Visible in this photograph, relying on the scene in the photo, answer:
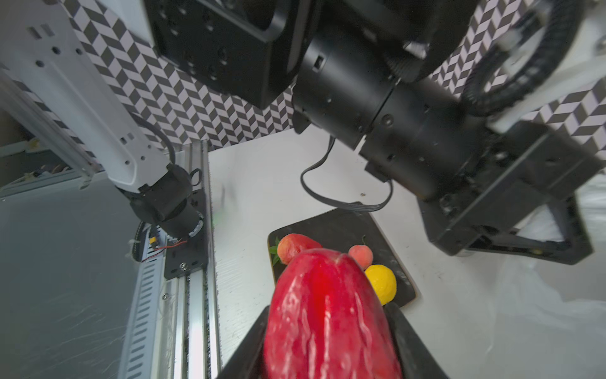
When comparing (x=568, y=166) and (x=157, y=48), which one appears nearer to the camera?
(x=568, y=166)

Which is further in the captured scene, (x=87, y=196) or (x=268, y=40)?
(x=87, y=196)

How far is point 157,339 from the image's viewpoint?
1.046 ft

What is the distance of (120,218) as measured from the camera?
18.41 inches

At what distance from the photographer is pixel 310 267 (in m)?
0.08

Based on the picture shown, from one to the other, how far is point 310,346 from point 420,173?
94mm

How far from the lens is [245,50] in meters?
0.10

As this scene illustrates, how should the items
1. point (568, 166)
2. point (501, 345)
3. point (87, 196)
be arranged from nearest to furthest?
point (568, 166)
point (501, 345)
point (87, 196)

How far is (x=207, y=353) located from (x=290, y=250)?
0.594ft

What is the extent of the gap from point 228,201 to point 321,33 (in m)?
0.44

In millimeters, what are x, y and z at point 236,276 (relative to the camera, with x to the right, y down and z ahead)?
(-144, 134, 376)

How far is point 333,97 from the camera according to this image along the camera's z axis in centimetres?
11.1

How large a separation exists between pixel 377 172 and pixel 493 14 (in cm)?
58.8

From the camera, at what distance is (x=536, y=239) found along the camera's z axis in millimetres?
125

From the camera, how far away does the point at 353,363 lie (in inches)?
2.39

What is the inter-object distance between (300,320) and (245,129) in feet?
2.18

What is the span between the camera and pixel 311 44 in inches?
4.15

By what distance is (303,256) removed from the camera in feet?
0.28

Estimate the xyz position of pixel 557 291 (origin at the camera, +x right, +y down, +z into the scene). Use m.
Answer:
(0.374, 0.139, 0.330)

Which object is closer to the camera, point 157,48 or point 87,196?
point 157,48

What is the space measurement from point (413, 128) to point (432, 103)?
1.5 cm

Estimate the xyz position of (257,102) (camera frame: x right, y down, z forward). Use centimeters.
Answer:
(-3.3, -4.8, 11.5)

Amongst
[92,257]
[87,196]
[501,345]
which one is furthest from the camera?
[87,196]
